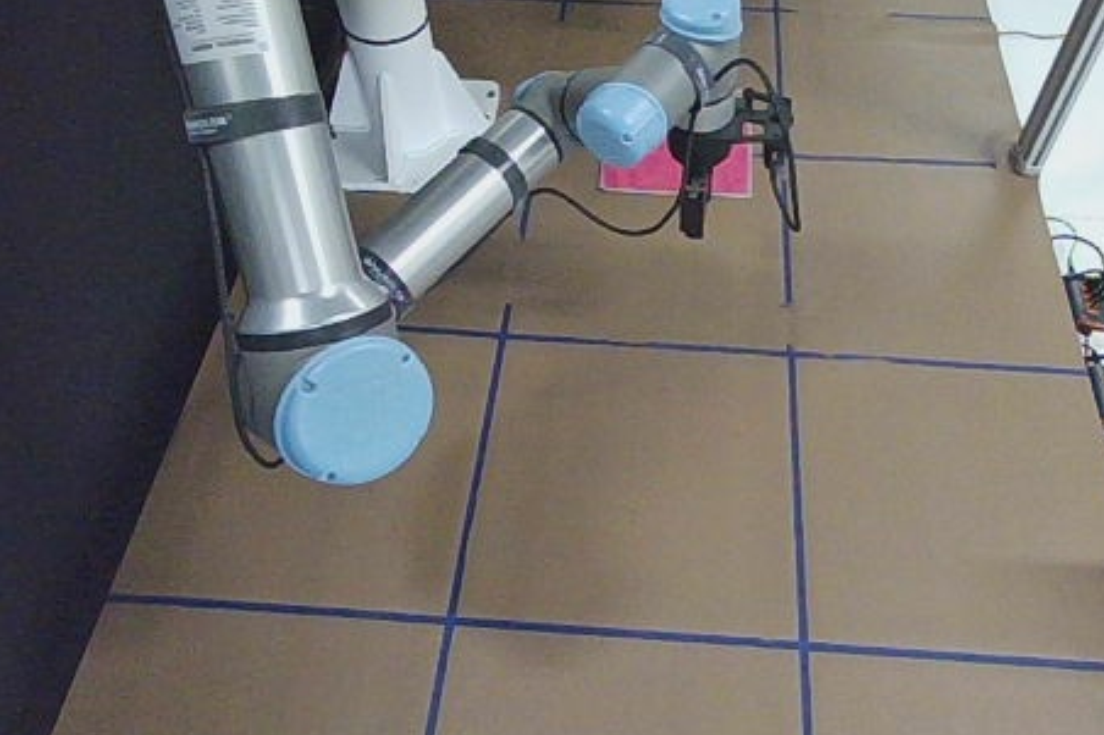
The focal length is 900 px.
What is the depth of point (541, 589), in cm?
104.0
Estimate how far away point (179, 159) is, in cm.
128.6
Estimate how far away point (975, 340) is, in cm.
124.9
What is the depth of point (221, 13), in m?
0.583
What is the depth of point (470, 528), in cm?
108.8
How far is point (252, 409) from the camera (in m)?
0.691
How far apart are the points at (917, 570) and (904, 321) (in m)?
0.374
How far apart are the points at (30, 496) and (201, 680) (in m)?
0.293
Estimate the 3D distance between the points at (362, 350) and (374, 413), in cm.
5.1
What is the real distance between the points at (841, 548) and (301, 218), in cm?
72.7
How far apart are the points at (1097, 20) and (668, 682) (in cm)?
102.4
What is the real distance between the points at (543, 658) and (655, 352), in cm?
43.6
